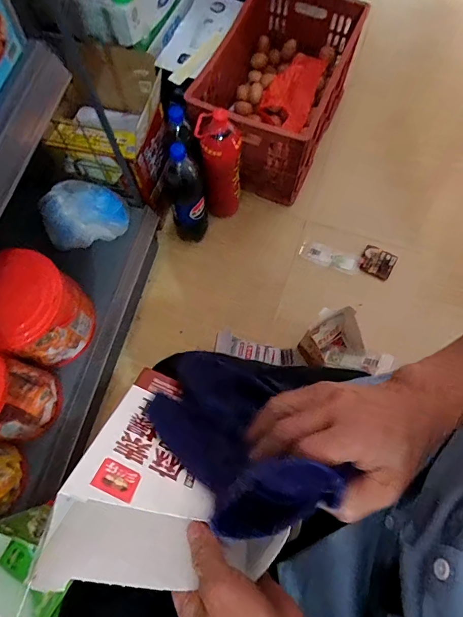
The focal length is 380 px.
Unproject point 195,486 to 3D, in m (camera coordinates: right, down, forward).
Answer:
(-0.025, 0.123, 0.263)

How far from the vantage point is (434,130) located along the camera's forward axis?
1.30 meters

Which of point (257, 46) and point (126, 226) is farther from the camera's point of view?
point (257, 46)

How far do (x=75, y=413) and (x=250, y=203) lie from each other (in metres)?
0.68

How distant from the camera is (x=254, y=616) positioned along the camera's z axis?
0.25 metres

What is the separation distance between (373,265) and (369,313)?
0.435 feet

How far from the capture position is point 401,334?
0.92 metres

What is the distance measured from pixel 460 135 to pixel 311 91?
2.001 ft

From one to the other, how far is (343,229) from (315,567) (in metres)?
0.85

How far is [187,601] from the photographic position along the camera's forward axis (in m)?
0.27

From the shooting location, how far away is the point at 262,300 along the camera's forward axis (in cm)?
94.6

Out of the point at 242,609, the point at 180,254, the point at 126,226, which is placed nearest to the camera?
the point at 242,609

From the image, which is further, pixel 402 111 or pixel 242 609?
pixel 402 111

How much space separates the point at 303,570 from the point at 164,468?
0.708 feet

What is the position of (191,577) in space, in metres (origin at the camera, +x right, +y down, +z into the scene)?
(-0.030, 0.198, 0.280)

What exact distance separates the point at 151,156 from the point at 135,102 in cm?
11.6

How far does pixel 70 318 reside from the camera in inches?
25.40

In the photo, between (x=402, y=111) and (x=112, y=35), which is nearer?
(x=112, y=35)

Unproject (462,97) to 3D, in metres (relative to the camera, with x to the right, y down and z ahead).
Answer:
(0.743, -0.678, 1.224)

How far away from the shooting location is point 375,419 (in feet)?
0.82

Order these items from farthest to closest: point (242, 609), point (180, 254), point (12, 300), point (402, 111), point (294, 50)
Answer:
point (402, 111)
point (294, 50)
point (180, 254)
point (12, 300)
point (242, 609)

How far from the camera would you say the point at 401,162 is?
114.7 cm

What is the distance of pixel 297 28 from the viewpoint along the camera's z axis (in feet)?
3.27
